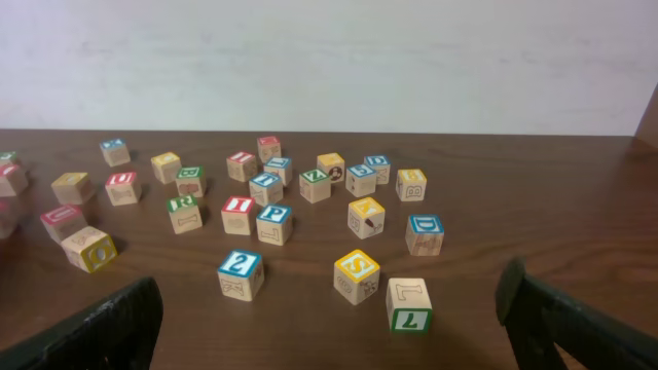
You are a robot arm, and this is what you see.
Please tell me the depth of the point at 410,342 as seen from the camera. 25.6 cm
Q: distance between the point at 445,165 and the point at 410,342? 30.8 cm
The point at 445,165 — depth? 50.0 cm
Check if the point at 481,205 is closer to camera than the point at 455,51. yep
What is the distance between the camera and the point at 44,52? 55.2 cm
